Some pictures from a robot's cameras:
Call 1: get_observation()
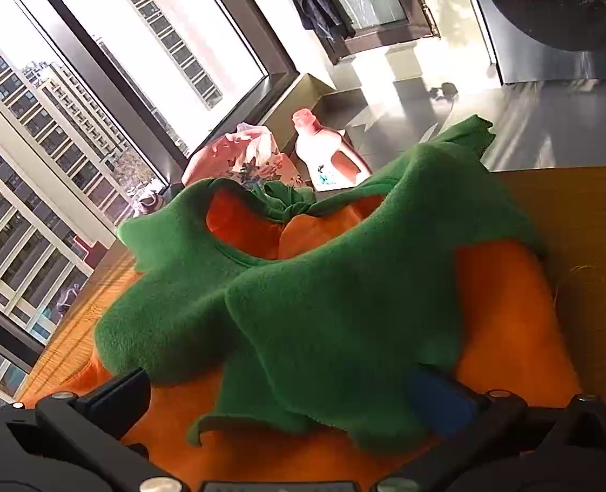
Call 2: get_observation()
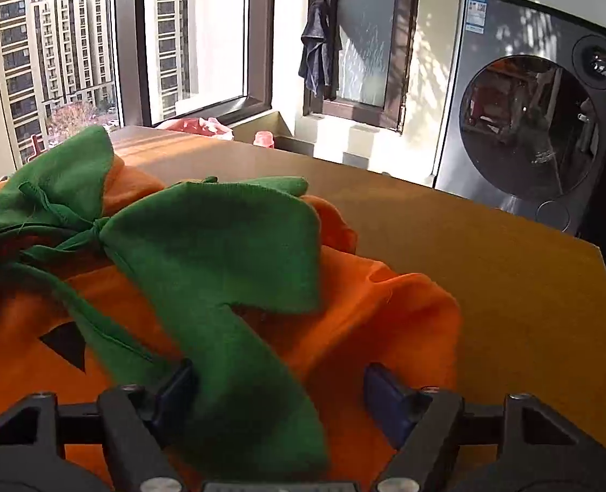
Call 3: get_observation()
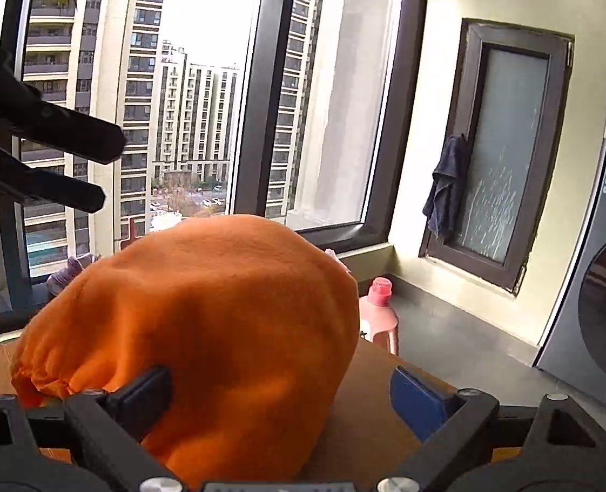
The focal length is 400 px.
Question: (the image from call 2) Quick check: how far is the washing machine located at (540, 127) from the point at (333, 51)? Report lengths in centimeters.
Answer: 104.4

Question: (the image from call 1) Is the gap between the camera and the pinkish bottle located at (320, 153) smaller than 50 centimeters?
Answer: no

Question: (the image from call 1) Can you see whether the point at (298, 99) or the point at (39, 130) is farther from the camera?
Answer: point at (298, 99)

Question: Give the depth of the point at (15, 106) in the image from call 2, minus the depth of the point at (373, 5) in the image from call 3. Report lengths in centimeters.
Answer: -63.7

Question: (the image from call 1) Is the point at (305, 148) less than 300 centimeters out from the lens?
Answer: yes

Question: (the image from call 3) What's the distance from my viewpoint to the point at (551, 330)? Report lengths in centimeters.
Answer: 133.2

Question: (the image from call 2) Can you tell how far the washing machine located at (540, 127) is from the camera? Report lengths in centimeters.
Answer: 122.7

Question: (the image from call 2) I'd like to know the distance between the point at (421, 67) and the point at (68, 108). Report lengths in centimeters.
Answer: 138.5

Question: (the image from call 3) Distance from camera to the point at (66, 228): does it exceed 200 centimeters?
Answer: no

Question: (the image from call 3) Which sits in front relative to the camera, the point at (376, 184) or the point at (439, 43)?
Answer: point at (439, 43)

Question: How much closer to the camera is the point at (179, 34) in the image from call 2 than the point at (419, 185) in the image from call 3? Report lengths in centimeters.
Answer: 53.7

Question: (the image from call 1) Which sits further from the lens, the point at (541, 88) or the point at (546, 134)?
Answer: point at (541, 88)

